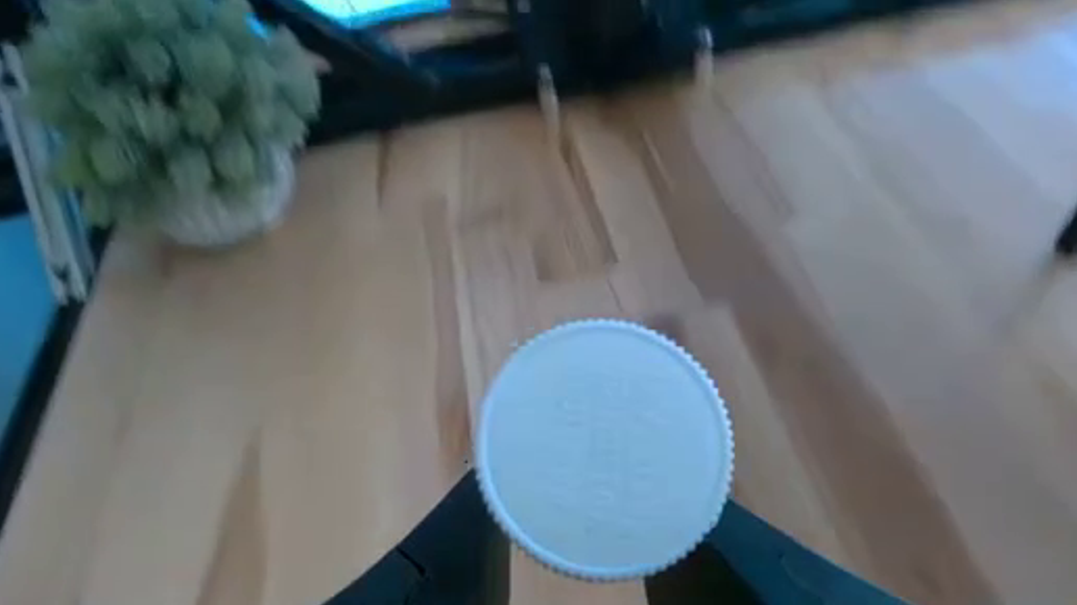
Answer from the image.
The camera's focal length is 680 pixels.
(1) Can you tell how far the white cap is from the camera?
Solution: 67 millimetres
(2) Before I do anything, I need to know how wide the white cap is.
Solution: 25 millimetres
